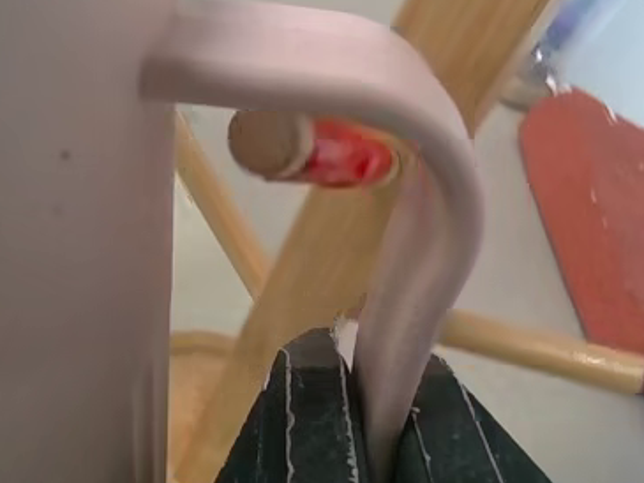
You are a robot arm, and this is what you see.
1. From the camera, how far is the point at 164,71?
Roughly 64 mm from the viewpoint.
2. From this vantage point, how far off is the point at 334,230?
About 150 mm from the camera.
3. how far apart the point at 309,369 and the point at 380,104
About 31 mm apart.
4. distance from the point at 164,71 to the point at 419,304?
I get 32 mm.
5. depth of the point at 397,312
69 mm, roughly.
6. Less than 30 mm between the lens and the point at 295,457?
nope
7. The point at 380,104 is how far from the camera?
Roughly 61 mm.
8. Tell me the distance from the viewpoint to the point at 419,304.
Depth: 68 mm.
